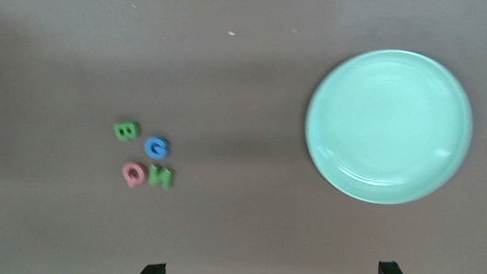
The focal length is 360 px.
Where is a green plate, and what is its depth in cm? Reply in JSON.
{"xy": [390, 113], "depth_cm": 45.9}
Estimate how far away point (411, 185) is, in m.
0.474
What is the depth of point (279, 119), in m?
0.483
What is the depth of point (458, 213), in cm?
49.1
